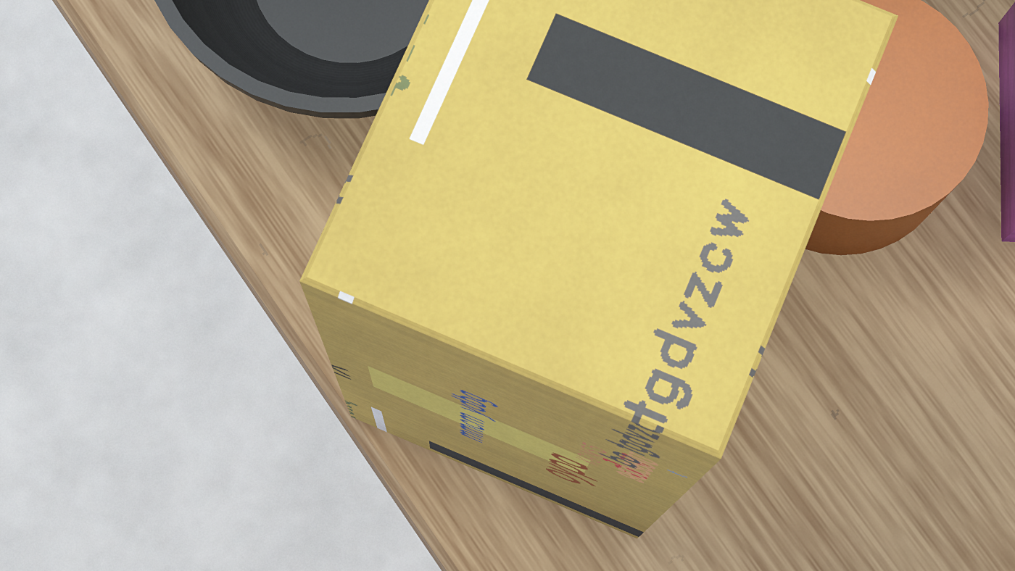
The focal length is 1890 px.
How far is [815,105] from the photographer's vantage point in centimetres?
26.5

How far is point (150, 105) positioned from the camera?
0.39 meters

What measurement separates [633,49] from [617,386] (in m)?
0.05

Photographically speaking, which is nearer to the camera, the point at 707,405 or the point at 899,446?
the point at 707,405

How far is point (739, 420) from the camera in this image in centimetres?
38.3

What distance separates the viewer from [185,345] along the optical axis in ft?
3.83

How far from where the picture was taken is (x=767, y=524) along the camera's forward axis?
378mm

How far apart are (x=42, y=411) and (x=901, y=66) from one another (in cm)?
87.4

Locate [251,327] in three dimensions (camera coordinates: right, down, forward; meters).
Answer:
(-0.159, 0.026, 1.170)

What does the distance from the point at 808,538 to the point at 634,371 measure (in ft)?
0.44

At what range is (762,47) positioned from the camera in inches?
10.51

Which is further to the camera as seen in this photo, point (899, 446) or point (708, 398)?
point (899, 446)

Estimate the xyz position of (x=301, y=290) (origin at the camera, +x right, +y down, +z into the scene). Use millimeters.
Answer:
(-42, 1, 386)

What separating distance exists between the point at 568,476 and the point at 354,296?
3.42 inches

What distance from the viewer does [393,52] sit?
0.39 metres

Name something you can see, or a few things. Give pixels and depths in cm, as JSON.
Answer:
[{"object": "box", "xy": [586, 232], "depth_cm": 26.0}]

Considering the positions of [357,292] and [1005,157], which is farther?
[1005,157]

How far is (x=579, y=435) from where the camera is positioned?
0.934ft
